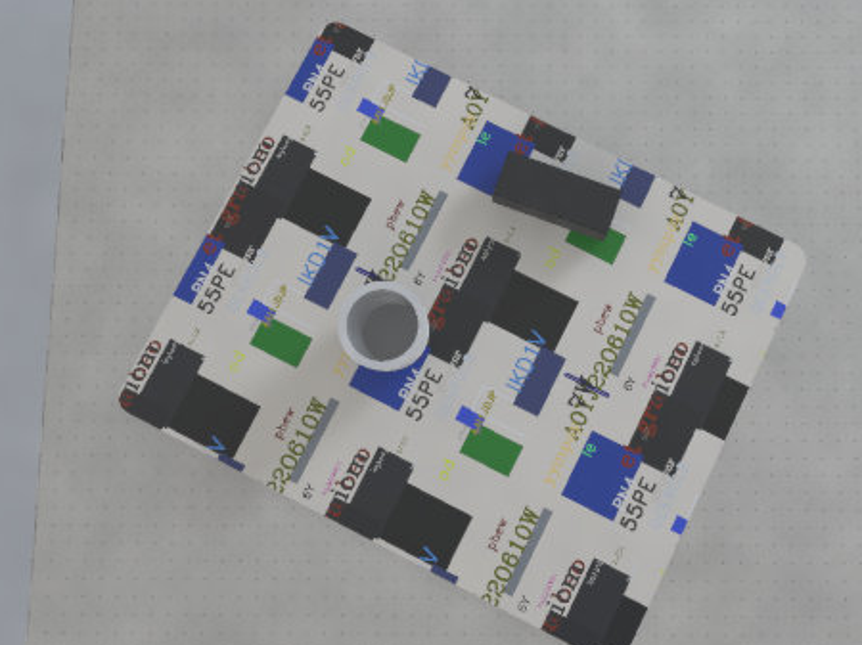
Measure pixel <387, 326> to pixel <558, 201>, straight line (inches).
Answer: 5.4
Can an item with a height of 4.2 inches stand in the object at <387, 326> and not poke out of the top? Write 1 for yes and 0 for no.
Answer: 0
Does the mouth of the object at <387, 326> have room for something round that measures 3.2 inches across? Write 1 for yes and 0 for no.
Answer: 0
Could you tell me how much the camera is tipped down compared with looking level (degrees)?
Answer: 84
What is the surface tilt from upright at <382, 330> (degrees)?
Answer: 90
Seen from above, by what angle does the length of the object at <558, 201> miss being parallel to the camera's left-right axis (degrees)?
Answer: 20
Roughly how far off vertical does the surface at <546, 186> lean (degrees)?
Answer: 90
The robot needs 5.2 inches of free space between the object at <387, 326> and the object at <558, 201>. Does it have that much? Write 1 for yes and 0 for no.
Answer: 0
